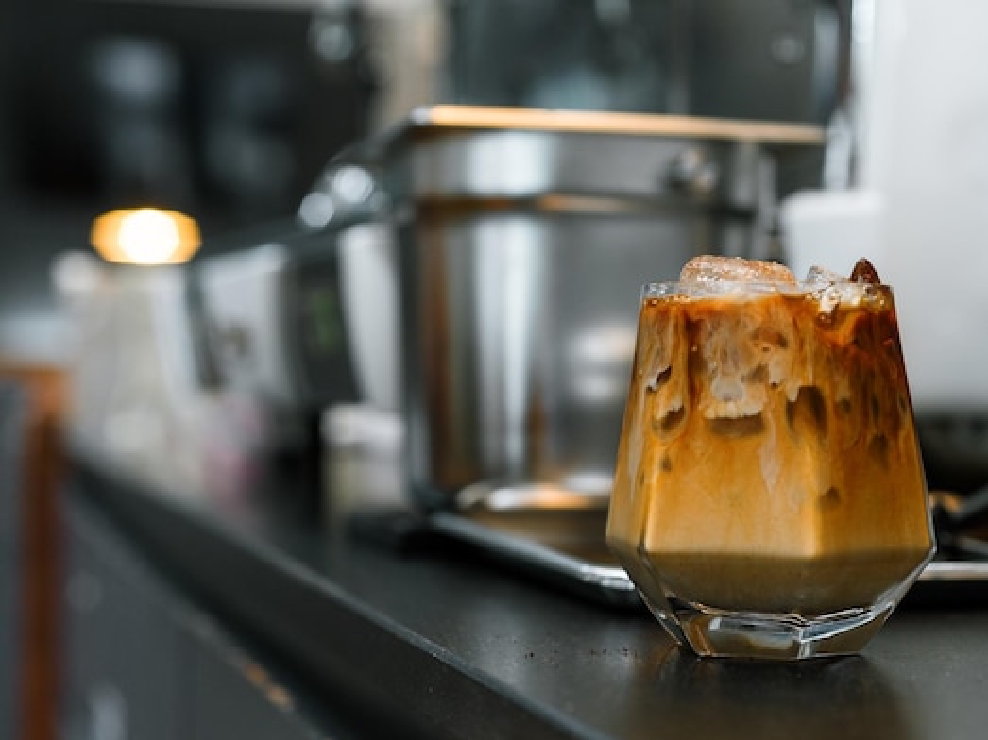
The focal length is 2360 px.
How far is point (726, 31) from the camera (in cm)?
108.9
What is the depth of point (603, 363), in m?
0.939
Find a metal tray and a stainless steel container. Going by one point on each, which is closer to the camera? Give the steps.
Metal tray: at (603, 580), depth ≈ 71.4 cm
Stainless steel container: at (545, 272), depth ≈ 93.7 cm
Compare the depths: 71.4 < 93.7
Closer: metal tray
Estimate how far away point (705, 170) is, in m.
0.941
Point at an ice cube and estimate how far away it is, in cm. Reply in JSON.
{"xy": [733, 270], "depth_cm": 62.2}
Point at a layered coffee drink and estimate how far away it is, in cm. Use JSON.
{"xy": [771, 461], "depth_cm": 60.8}
